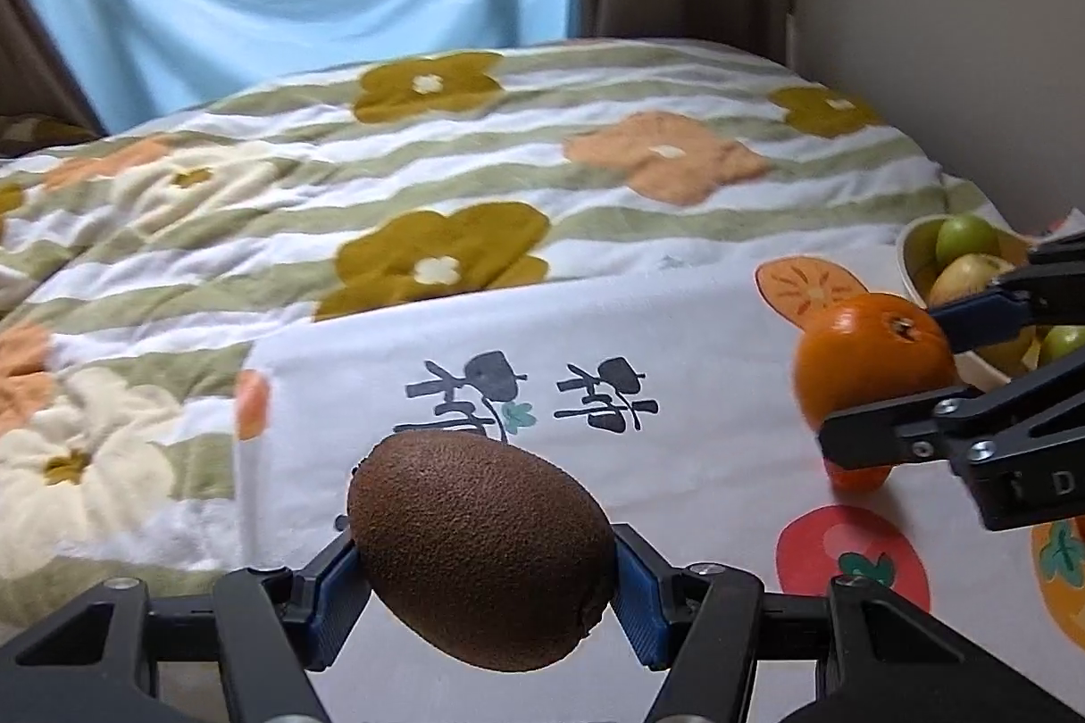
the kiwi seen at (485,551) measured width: 5.9 centimetres
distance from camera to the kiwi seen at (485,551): 12.2 centimetres
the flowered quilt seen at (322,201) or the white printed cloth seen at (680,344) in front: The white printed cloth
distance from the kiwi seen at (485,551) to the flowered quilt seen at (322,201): 84.3 centimetres
